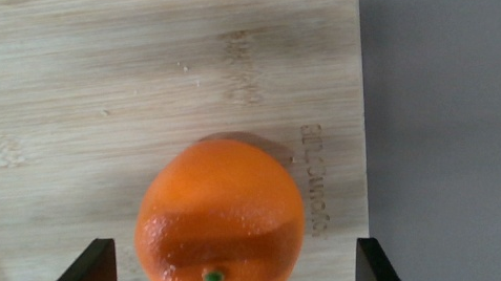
alignment move for the orange at 221,224, in cm? -> left 0.6 centimetres; up 1.2 centimetres
Give me the range from the camera to the orange at 221,224. Give it in cm. -> approximately 15.8 centimetres
